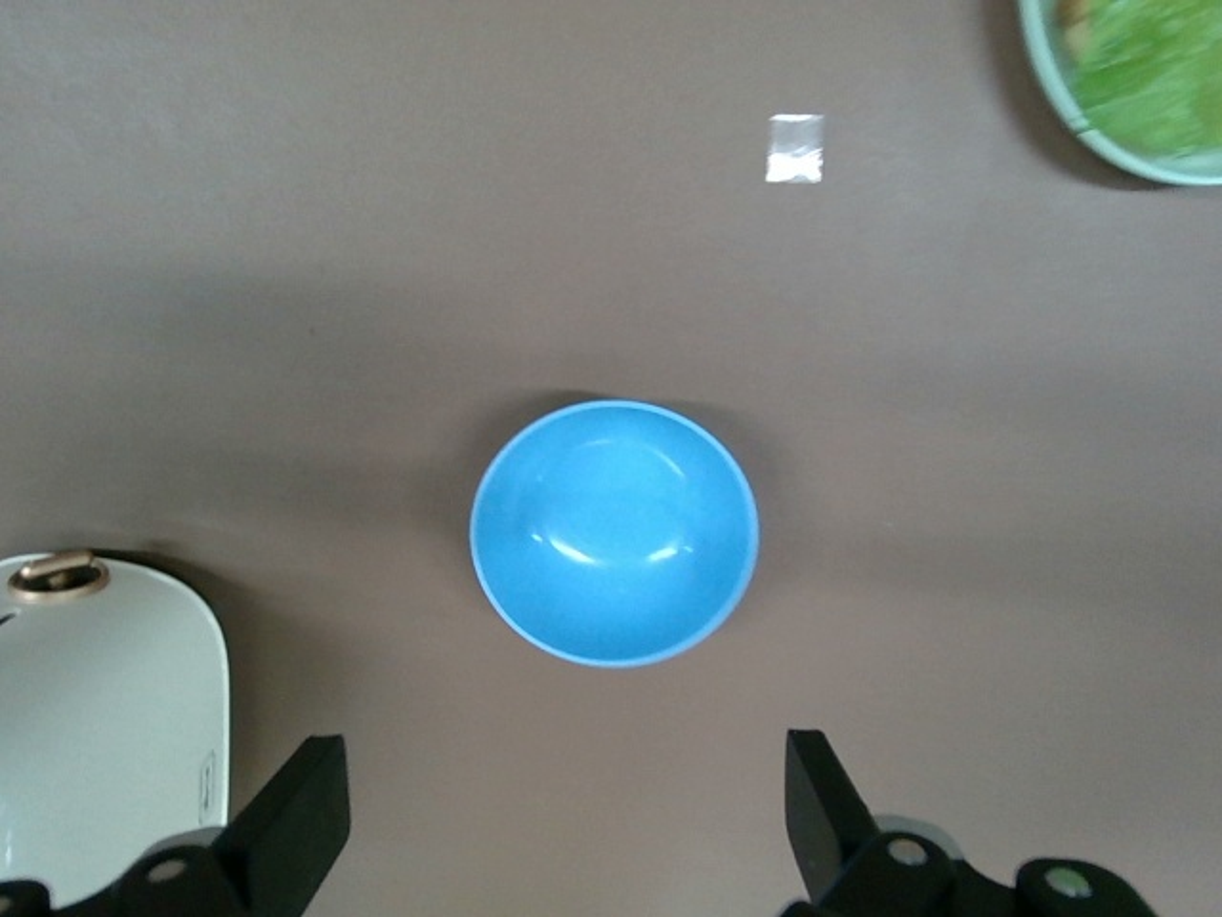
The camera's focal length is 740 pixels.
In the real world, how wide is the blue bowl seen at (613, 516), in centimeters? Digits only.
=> 14.2
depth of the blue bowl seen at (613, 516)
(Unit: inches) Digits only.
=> 15.6
